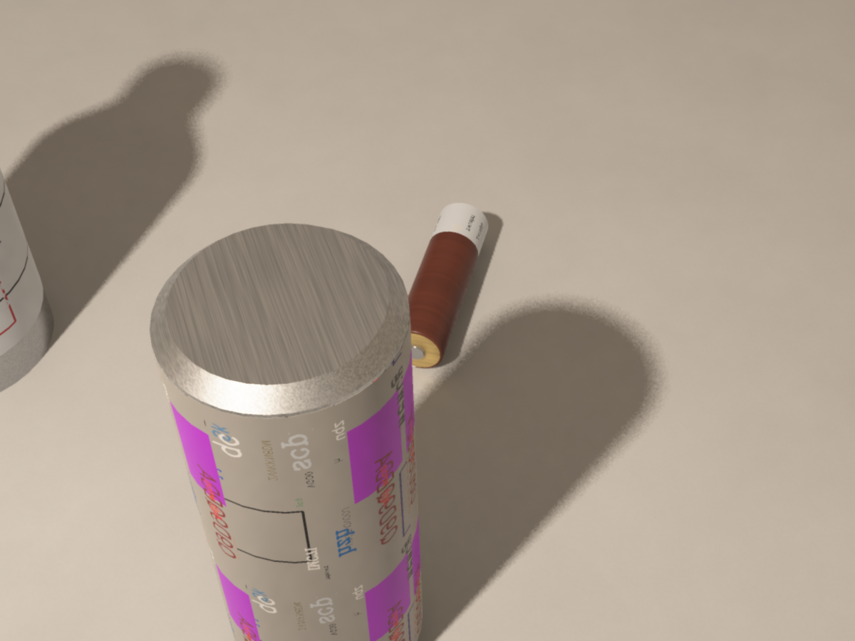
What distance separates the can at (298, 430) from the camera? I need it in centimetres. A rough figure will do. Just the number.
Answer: 23
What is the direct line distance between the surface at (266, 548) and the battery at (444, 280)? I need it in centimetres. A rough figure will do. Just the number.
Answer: 16
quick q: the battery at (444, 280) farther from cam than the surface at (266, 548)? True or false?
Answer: True.
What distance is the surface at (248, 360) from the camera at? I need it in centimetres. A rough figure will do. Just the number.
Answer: 23
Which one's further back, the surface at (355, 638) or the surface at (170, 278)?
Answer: surface at (355, 638)
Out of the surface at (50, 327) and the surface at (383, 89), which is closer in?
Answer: surface at (50, 327)
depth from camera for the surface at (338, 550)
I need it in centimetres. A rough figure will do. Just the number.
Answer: 27
